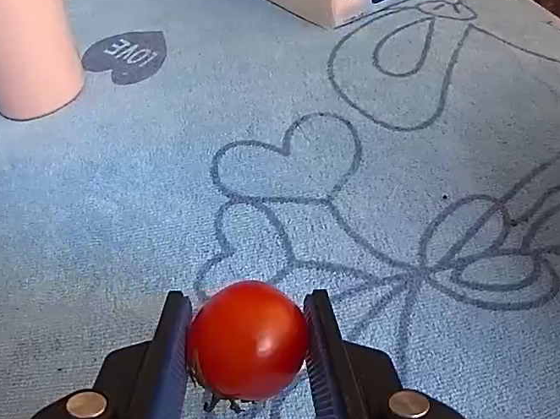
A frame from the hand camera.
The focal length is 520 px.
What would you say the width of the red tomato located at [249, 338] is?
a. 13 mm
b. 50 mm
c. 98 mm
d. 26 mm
d. 26 mm
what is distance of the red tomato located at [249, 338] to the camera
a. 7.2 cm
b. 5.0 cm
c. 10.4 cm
c. 10.4 cm
